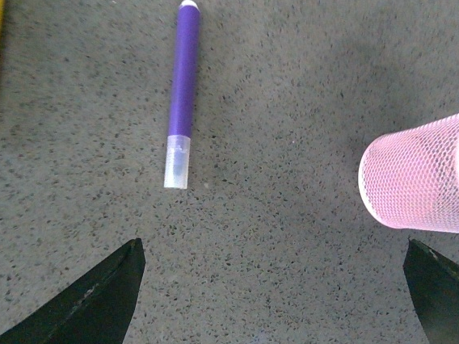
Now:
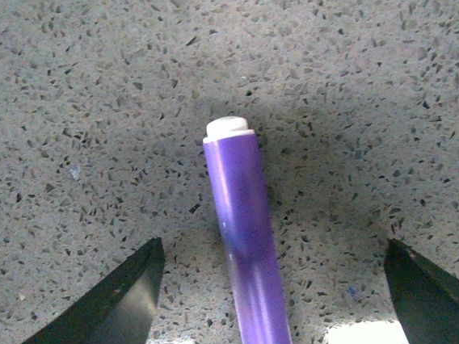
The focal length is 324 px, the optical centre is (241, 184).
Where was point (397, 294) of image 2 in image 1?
on the gripper
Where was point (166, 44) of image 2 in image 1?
out of view
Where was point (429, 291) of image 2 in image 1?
on the gripper
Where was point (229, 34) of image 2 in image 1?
out of view
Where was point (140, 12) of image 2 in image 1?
out of view
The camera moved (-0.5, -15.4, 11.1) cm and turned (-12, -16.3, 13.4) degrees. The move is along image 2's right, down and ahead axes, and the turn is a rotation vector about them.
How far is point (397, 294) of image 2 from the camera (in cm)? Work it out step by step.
Same point in image 1: it moves with the camera, so can't triangulate
Depth by eye ≈ 9.8 cm
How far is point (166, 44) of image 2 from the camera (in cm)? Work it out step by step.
Same point in image 1: out of view, so can't triangulate
Depth by eye ≈ 10.0 cm
